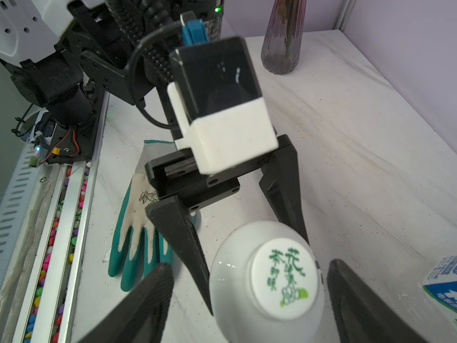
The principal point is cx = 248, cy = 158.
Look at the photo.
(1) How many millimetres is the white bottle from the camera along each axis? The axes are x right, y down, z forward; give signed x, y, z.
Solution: (7, 49, 86)
